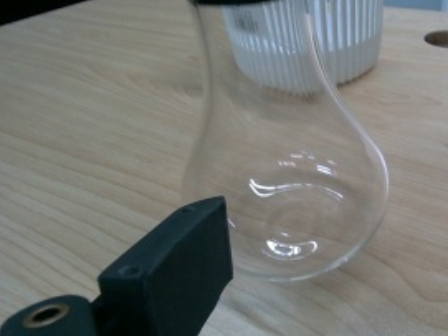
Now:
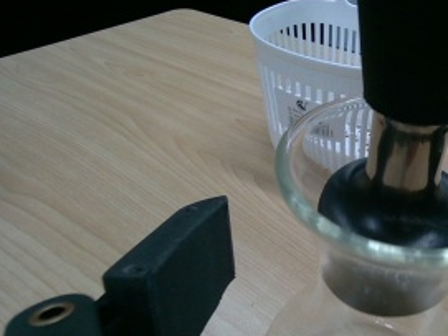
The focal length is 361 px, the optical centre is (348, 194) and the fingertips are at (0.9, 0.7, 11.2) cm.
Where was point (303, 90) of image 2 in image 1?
out of view
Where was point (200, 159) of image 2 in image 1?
[153, 87]
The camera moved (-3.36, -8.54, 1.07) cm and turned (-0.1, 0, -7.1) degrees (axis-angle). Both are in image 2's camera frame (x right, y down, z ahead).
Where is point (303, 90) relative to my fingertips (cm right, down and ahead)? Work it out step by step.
Same point in image 1: out of view, so can't triangulate
Estimated depth ≈ 23.0 cm
Right of the camera = (x - centre x) * depth / focal length = (303 - 348) * 23.0 / 361 = -2.9 cm
Down from the camera = (y - centre y) * depth / focal length = (90 - 194) * 23.0 / 361 = -6.6 cm
Offset = (right, down, depth) - fingertips = (-2.9, -6.6, 23.0) - (0.9, 0.7, 11.2) = (-3.8, -7.3, 11.8) cm
Between the fingers? no
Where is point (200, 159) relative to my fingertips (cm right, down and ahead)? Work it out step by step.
Same point in image 1: (153, 87)
Lens distortion: small
Corrected for the turn = (153, 87) rotated by (0.1, 0, 7.1) degrees = (168, 63)
Disparity in y = 63 - 159 = -96 px
Pixels from centre = 63 - 194 = -131 px
Depth = (focal length * move down - pixels from centre * move ahead) / disparity = (361 * (-8.54) - (-131) * 1.07) / (-96) = (-3082.94 - (-140.17)) / (-96) = -2942.77 / (-96) = 30.7 cm
Right of the camera = (x - centre x) * depth / focal length = (200 - 348) * 30.7 / 361 = -12.6 cm
Down from the camera = (y - centre y) * depth / focal length = (159 - 194) * 30.7 / 361 = -3.0 cm
Offset = (right, down, depth) - fingertips = (-12.6, -3.0, 30.7) - (0.9, 0.7, 11.2) = (-13.5, -3.7, 19.5) cm
Between the fingers? no
